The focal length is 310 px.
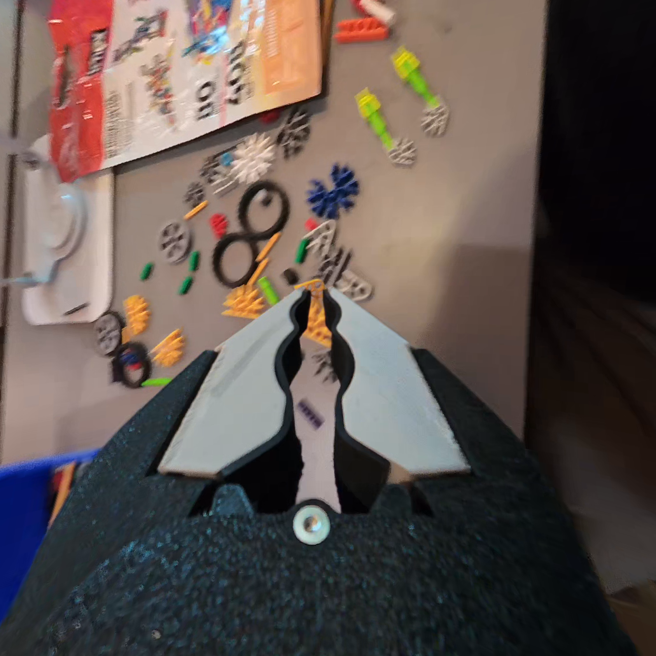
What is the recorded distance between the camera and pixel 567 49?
0.180 m

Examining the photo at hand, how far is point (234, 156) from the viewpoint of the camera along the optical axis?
9.90 inches

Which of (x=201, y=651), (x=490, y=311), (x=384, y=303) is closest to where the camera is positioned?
(x=201, y=651)

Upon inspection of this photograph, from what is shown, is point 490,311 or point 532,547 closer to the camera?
point 532,547

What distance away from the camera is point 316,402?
0.733ft

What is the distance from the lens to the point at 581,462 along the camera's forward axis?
0.247 meters

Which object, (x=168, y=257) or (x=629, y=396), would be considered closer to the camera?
(x=629, y=396)

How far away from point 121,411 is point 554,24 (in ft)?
1.445

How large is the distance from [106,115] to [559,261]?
44.5cm

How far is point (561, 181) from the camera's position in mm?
222

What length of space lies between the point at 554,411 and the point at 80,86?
0.551 metres

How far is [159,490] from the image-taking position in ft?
0.194

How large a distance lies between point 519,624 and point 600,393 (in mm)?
267

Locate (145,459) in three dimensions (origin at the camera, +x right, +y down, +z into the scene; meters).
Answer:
(-0.038, 0.027, 0.065)

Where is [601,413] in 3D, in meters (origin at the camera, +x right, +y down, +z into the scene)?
(0.202, 0.063, 0.240)

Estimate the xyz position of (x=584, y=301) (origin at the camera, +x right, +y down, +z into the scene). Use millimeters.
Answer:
(195, -20, 246)

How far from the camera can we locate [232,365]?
0.293 ft

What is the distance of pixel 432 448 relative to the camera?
0.069 meters

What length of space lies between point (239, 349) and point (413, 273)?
13.7cm

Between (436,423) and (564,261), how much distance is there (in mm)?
255

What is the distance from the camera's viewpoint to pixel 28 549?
0.315 m

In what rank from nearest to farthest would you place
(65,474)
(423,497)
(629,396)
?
1. (423,497)
2. (629,396)
3. (65,474)

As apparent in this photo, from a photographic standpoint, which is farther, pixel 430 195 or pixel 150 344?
pixel 150 344
